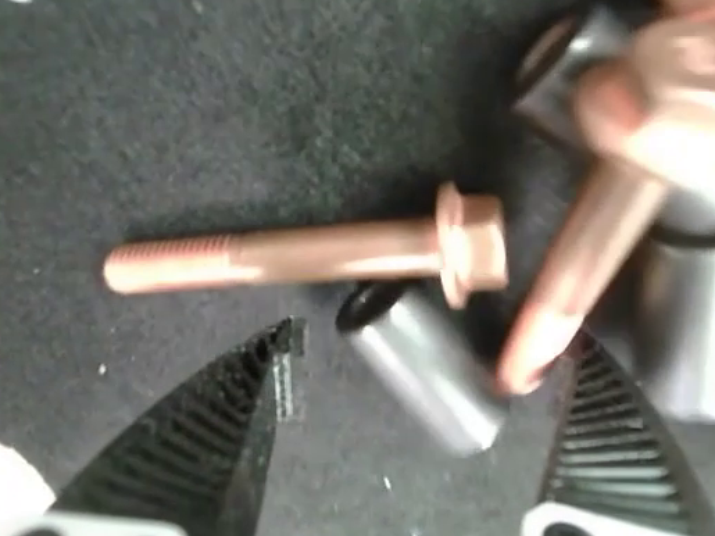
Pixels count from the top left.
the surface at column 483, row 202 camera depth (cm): 11.8
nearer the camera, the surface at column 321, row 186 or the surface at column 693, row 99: surface at column 693, row 99
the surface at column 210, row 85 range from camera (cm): 11.4
